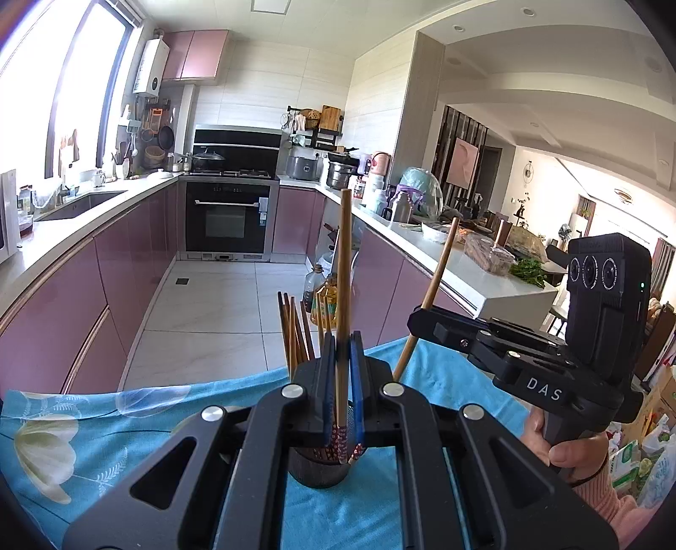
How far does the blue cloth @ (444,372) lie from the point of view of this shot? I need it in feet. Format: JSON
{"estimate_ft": 1.5}
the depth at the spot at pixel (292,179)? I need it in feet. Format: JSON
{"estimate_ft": 7.7}
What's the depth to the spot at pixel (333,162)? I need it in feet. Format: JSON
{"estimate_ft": 6.5}
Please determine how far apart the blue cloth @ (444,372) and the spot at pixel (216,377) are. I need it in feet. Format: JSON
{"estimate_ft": 3.7}
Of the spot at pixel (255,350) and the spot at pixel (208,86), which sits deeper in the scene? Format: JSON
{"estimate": "spot at pixel (208,86)"}
